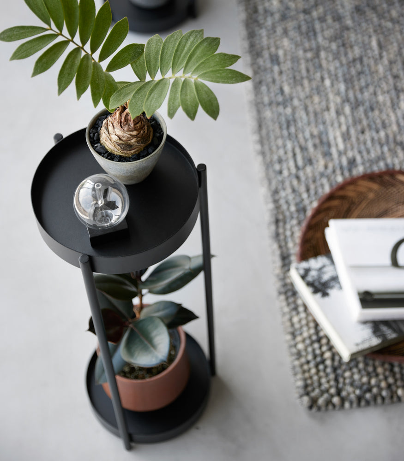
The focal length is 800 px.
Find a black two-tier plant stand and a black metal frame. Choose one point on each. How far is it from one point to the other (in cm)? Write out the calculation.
Black two-tier plant stand: pixel (130, 254), depth ≈ 134.5 cm
Black metal frame: pixel (123, 265), depth ≈ 135.5 cm
Gap across the image ≈ 2.4 cm
Depth gap = 135.5 − 134.5 = 1.0 cm
Total distance = √(gap across the image² + depth gap²) = √(2.4² + 1.0²) = 2.6 cm
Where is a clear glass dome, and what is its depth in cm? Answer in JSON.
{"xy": [101, 201], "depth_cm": 134.2}
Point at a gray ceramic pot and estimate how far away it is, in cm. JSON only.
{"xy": [129, 168], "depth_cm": 133.8}
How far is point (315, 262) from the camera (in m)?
1.84
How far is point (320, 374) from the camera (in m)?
1.95
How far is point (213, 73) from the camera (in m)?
1.26
